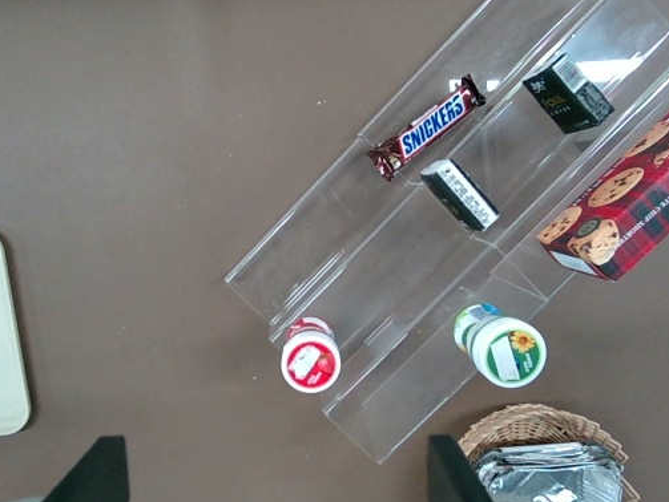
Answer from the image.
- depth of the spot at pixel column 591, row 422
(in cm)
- 61.0 centimeters
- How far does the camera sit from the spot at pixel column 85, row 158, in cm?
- 59.6 centimeters
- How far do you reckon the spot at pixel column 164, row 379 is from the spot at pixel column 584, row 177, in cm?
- 50.3 centimeters
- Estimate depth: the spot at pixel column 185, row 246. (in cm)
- 61.2 centimeters
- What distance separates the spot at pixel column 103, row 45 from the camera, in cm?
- 58.3 centimeters
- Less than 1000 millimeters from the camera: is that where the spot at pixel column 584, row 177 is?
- yes
